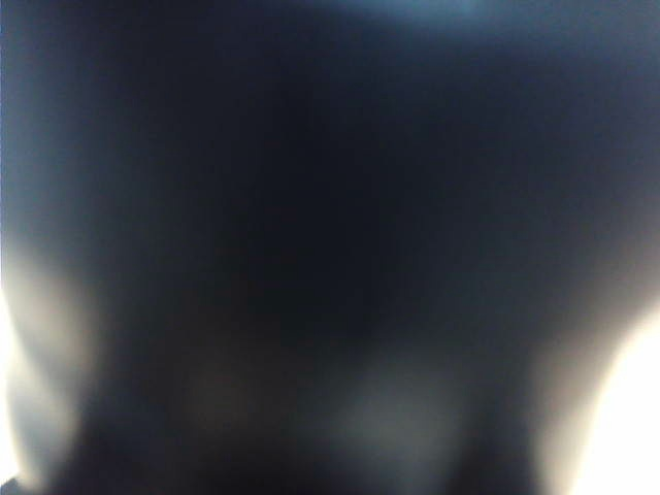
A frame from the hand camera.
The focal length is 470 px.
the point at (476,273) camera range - 10 in
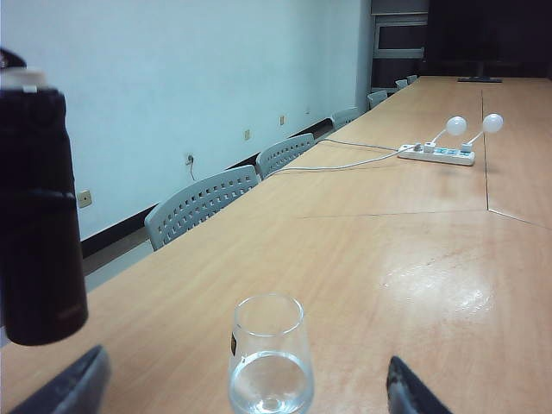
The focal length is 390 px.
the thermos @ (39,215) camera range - 11 in
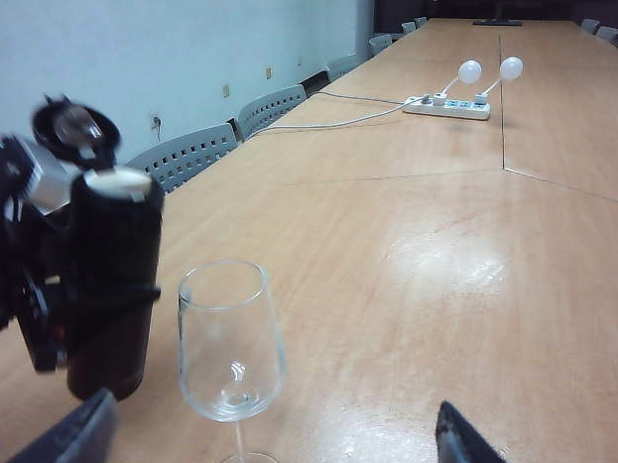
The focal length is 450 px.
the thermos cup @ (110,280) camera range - 13 in
